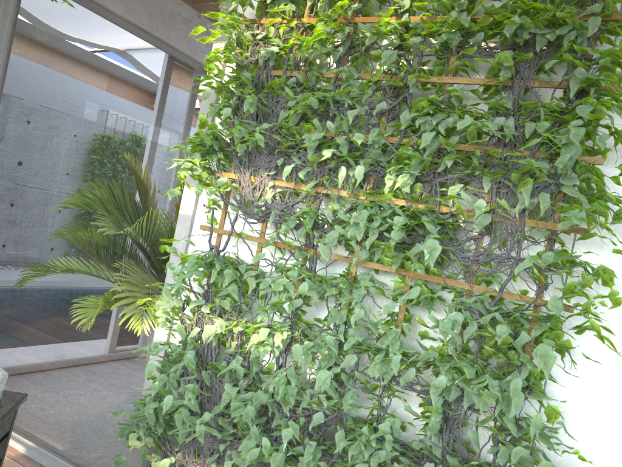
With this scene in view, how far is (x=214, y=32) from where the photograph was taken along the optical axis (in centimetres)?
216

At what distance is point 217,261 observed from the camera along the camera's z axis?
2053 millimetres

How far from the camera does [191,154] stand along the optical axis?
219cm

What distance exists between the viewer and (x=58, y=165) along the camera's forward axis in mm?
2887

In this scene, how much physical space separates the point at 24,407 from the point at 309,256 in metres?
1.94

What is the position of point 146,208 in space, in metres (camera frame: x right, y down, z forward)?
(-0.78, -0.12, 2.56)

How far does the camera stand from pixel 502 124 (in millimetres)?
1652

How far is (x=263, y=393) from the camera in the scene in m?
1.92

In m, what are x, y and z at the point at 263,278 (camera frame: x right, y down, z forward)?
(-0.18, 0.17, 2.04)

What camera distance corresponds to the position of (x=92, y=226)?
272 centimetres

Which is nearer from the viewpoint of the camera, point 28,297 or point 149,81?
point 149,81

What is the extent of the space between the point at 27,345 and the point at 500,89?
263 centimetres

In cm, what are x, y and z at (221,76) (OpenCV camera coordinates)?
(-35, -62, 212)

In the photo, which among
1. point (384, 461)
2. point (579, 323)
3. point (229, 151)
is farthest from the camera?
point (229, 151)

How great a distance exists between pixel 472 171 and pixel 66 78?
230 centimetres

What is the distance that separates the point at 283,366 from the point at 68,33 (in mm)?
2234

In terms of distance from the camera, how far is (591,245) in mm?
1656

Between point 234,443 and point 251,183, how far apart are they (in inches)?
38.6

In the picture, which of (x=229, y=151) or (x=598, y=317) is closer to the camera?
(x=598, y=317)

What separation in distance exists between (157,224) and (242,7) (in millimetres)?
1035

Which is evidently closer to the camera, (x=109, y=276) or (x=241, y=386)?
(x=241, y=386)

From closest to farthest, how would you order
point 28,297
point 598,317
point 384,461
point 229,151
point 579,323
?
point 598,317 → point 579,323 → point 384,461 → point 229,151 → point 28,297

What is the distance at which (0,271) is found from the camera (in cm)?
303
